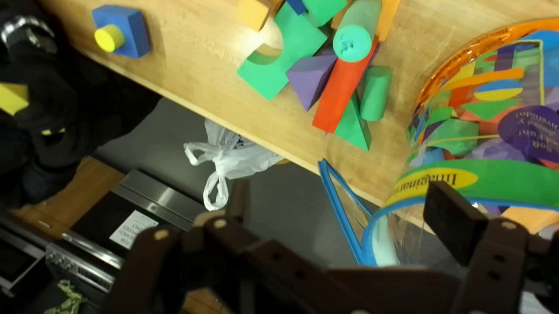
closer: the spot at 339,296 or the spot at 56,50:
the spot at 339,296
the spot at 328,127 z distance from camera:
18.9 in
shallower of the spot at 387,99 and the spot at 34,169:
the spot at 387,99
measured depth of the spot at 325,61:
17.1 in
